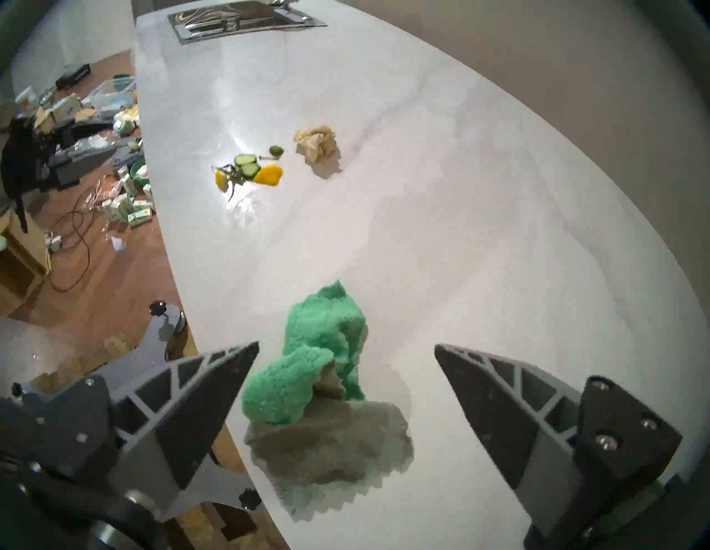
1. How far away does point (376,41) sit from the point where this was shot?
69.8 cm from the camera.
2. Which is the more faraway one, point (419,473) or point (119,328)?
point (119,328)
3. between point (259,31) and point (372,219) which is further from camera
It's point (259,31).
